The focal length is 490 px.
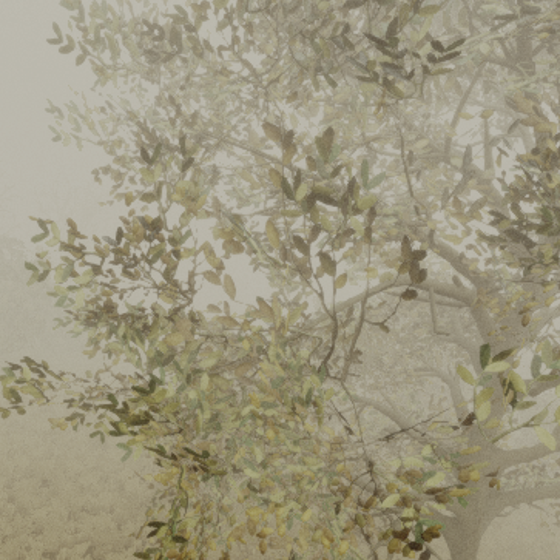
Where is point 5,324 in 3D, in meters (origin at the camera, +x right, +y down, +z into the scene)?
(-12.39, 2.02, 20.51)

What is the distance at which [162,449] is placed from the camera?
12.8 feet

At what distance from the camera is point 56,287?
453 cm

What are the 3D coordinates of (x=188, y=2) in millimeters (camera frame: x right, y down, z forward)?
(-1348, -3791, 7369)

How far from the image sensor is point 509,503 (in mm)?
8389

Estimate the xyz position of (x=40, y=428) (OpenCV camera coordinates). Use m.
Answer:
(-7.99, 4.94, 14.93)

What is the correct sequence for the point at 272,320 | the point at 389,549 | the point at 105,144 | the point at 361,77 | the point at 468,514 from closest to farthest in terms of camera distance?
1. the point at 389,549
2. the point at 361,77
3. the point at 272,320
4. the point at 105,144
5. the point at 468,514

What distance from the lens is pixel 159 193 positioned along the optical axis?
454 centimetres

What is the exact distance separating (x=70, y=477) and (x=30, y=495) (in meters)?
2.11

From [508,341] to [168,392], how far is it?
20.2 ft

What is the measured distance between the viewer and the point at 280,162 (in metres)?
6.96

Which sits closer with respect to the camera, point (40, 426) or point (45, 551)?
point (45, 551)

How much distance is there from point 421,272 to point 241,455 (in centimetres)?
250

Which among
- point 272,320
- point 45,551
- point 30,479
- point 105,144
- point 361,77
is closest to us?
point 361,77

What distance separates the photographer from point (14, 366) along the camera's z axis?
531 centimetres

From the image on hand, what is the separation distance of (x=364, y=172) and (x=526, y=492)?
698 cm

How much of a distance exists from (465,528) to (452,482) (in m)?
4.36

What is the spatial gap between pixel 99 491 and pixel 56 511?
1.83 meters

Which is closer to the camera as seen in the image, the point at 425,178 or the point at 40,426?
the point at 425,178

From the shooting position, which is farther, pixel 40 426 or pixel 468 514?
pixel 40 426

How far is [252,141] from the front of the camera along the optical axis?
23.7 feet

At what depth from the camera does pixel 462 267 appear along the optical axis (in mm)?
7441

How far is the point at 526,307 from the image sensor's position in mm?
3769
